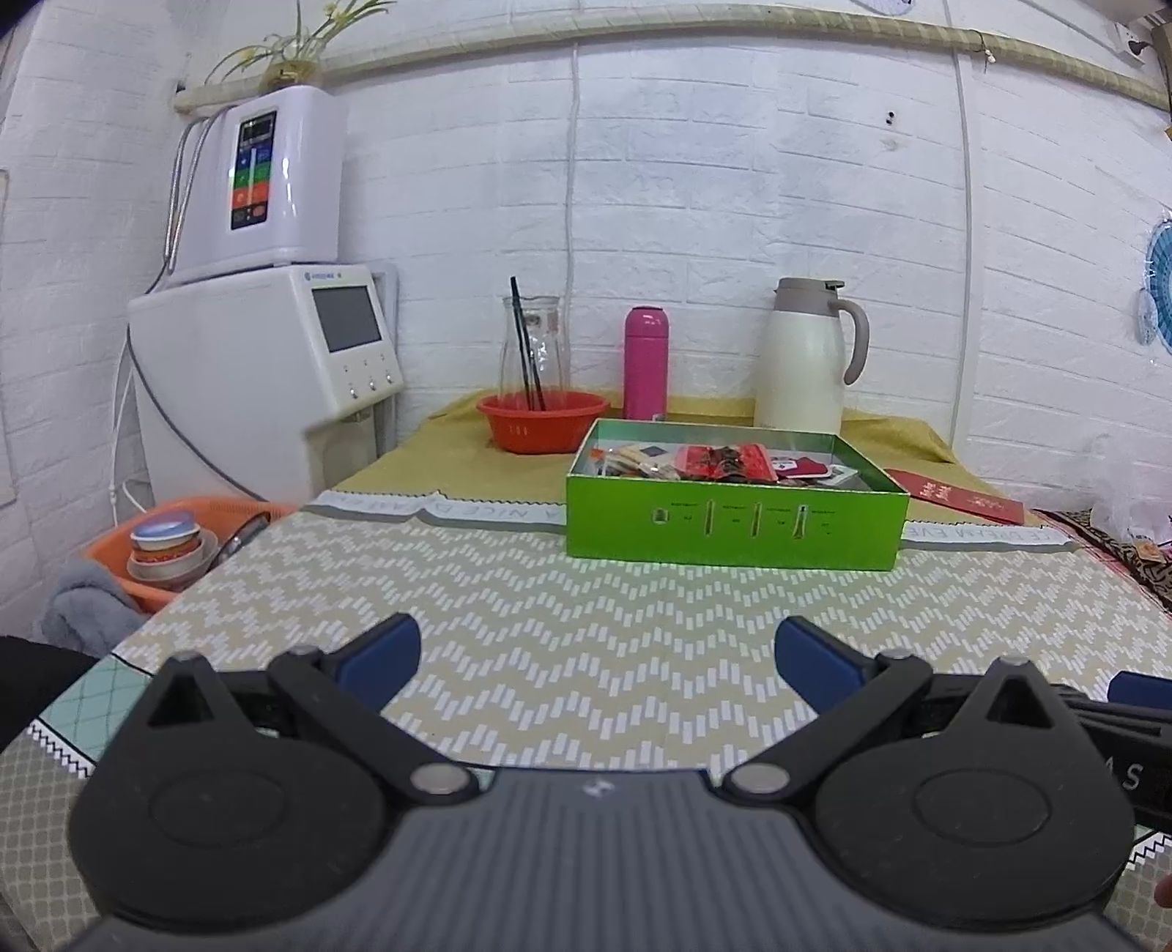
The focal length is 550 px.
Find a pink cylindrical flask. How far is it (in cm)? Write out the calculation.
Position in the image: (645, 362)
Edge pixels: (622, 362), (668, 363)
Size in the image = sqrt((668 - 622)^2 + (363 - 362)^2) = 46 px
True size ≈ 6.4 cm
Depth = focal length * true size / size in the image = 550 * 6.4 / 46 = 76.5 cm
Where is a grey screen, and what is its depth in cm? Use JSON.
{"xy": [347, 318], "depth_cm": 70.6}
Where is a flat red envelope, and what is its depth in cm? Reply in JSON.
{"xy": [957, 494], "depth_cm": 59.9}
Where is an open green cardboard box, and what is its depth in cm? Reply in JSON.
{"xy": [736, 524], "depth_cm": 41.2}
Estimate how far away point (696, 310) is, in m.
0.799
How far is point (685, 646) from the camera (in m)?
0.321
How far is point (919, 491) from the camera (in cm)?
60.8
